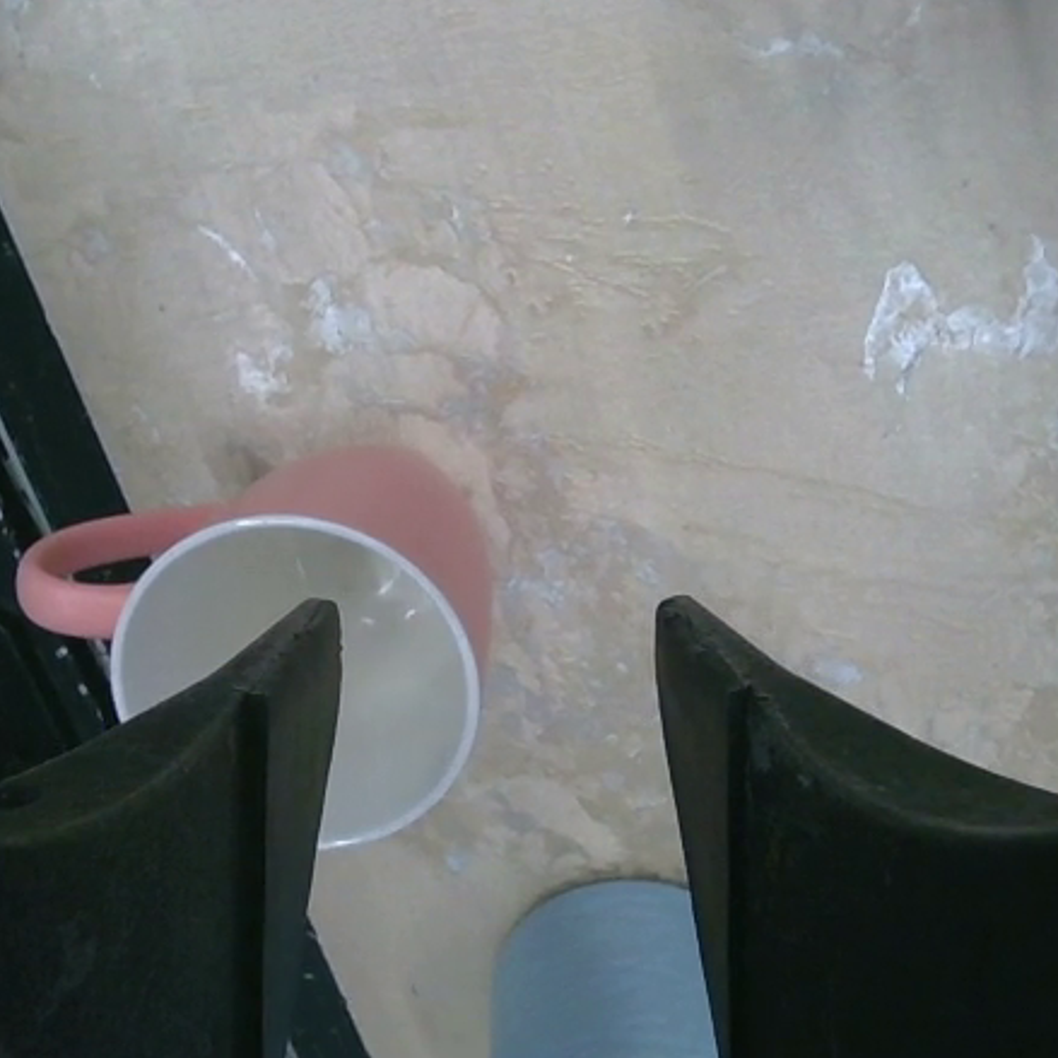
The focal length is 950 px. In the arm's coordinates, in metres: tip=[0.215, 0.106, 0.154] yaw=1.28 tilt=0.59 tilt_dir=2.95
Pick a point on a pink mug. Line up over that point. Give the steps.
Pink mug: pixel (406, 610)
Spot straight below the gripper: (531, 420)
Gap right in the picture ~ -0.038 m
Gap up in the picture ~ -0.059 m
Picture right, in the arm's axes = (cos(yaw), sin(yaw)) = (cos(1.28), sin(1.28)) = (0.287, 0.958)
Picture up, in the arm's axes = (-sin(yaw), cos(yaw)) = (-0.958, 0.287)
Move = gap right * picture right + gap up * picture up = -0.038 * (0.287, 0.958) + (-0.059) * (-0.958, 0.287) = (0.046, -0.053) m
Target = tip + move = (0.215, 0.106) + (0.046, -0.053) = (0.261, 0.053) m
Length of the move = sqrt(0.046**2 + (-0.053)**2) = 0.070 m
Lined up before moving (within 0.02 m)? 0.070 >= 0.02, so no
